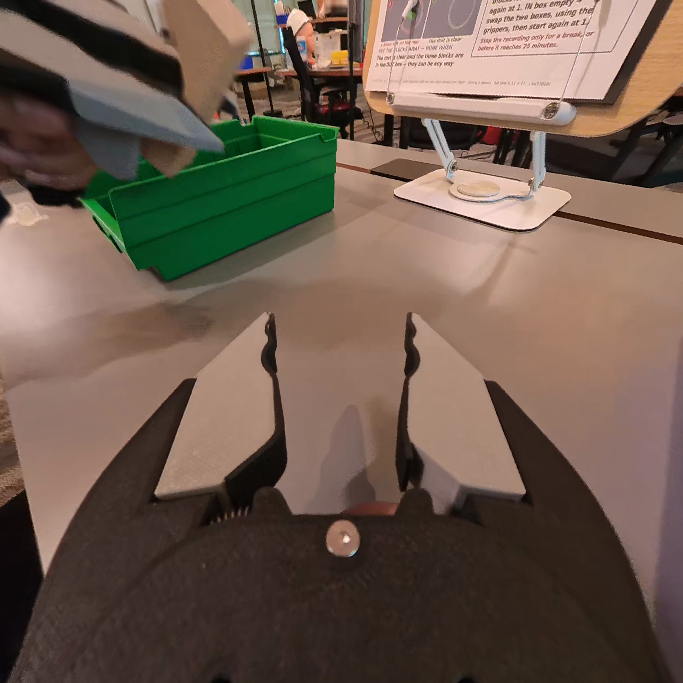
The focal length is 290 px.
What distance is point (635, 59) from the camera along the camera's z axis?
9.09 inches

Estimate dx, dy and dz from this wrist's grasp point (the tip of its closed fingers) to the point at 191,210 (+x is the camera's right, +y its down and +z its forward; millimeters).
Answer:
(-158, -124, 149)

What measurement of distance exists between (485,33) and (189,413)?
437mm

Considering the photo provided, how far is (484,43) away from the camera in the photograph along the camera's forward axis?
0.293 m

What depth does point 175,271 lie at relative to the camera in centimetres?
32.7

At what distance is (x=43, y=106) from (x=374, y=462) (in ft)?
0.835

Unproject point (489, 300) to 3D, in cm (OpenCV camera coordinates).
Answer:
(14.3, -4.0, 27.6)

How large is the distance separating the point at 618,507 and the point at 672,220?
419 mm

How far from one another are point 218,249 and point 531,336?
13.61 inches

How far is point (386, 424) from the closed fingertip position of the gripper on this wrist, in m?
0.087

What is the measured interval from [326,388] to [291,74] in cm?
354.9

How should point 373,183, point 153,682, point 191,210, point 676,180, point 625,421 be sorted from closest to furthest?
1. point 153,682
2. point 625,421
3. point 191,210
4. point 373,183
5. point 676,180

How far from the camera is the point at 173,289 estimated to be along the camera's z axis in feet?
1.051

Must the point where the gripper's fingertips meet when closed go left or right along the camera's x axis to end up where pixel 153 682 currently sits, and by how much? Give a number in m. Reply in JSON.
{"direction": "left", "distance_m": 0.023}

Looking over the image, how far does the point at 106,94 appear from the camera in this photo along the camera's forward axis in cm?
13.3

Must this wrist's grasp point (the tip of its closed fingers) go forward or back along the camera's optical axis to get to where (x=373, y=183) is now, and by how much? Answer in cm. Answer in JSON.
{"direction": "forward", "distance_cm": 36.7}

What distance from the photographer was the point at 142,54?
156mm

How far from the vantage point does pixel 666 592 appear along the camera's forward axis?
5.07 inches

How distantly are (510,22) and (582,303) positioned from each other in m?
0.278

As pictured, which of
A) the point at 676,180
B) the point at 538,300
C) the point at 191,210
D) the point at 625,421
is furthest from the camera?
the point at 676,180

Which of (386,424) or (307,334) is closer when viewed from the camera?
(386,424)

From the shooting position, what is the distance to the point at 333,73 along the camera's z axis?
235.9 centimetres

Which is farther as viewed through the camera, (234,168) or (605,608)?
(234,168)

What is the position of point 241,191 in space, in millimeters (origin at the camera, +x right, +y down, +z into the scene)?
(-115, -171, 328)

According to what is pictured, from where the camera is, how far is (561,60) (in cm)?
25.9

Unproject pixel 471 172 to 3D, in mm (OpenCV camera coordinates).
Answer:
(235, -305, 517)

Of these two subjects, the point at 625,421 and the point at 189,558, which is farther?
the point at 625,421
